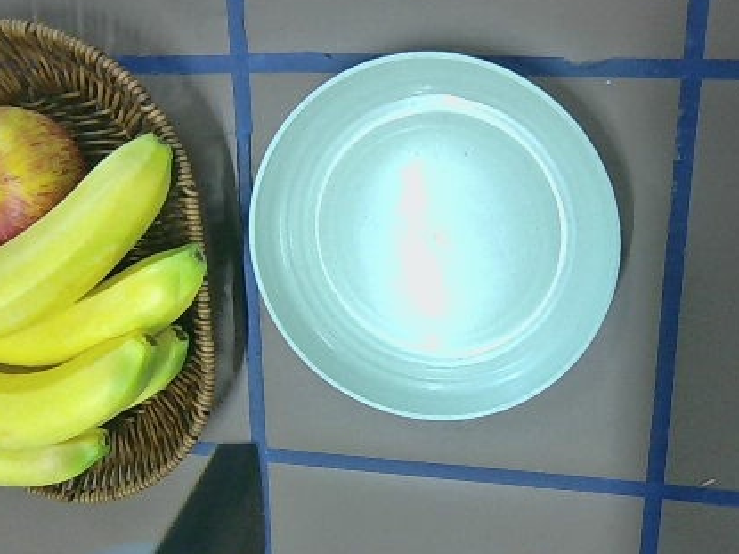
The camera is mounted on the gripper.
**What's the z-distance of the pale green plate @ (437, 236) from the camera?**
Roughly 45cm from the viewpoint.

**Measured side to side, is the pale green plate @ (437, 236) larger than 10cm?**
yes

